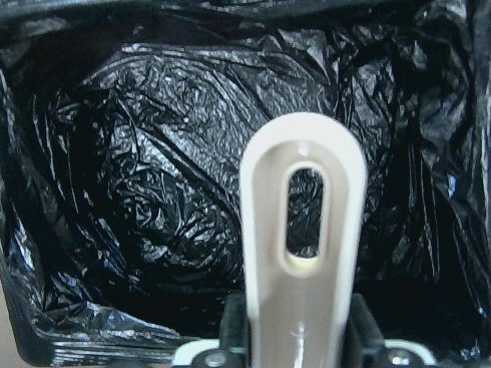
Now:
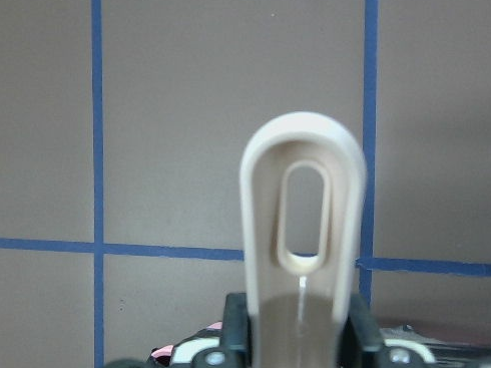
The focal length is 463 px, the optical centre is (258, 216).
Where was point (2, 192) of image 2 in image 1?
out of view
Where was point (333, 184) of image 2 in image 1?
moved
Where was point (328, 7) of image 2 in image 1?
out of view
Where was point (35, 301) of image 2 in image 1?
out of view
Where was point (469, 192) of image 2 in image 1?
out of view
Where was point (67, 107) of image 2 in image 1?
out of view
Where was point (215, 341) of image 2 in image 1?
on the gripper
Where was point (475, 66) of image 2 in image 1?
out of view
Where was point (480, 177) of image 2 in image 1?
out of view
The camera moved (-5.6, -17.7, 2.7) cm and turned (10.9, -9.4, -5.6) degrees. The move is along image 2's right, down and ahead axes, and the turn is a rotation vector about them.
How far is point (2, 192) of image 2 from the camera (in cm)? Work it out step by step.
Same point in image 1: out of view, so can't triangulate
Depth ≈ 42.1 cm
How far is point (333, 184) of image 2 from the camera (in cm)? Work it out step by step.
Same point in image 1: it moved, so can't triangulate
Depth ≈ 12.5 cm
